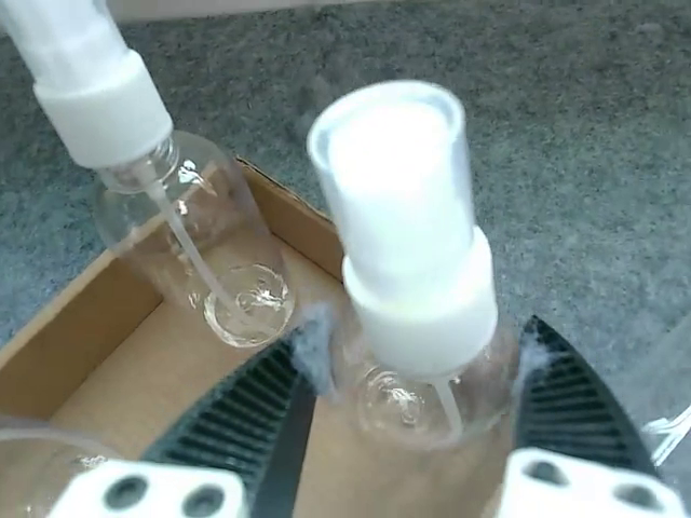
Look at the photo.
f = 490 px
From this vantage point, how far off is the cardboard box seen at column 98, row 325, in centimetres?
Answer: 18.6 centimetres
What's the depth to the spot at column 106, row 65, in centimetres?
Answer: 9.5 centimetres
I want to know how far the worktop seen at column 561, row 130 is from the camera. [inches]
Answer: 9.1 inches
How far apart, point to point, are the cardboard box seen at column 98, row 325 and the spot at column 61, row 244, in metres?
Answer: 0.069 metres
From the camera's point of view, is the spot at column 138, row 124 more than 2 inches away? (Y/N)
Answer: Y
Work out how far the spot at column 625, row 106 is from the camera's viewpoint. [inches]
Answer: 9.2 inches
